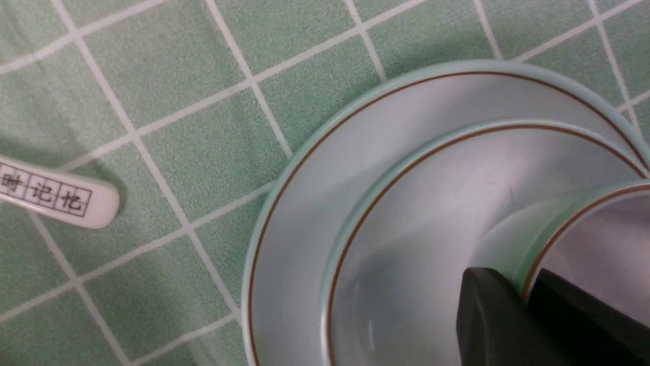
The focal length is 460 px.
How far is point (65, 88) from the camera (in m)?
0.157
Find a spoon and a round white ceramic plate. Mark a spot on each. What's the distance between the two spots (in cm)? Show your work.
Spoon: pixel (75, 199), depth ≈ 15.6 cm
Round white ceramic plate: pixel (450, 95), depth ≈ 16.5 cm
Difference across the image ≈ 13.4 cm
Depth difference = 16.5 - 15.6 = 0.9 cm
Straight-line distance = √(difference across the image² + depth difference²) = √(13.4² + 0.9²) = 13.4 cm
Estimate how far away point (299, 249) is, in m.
0.165
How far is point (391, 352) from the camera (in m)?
0.175
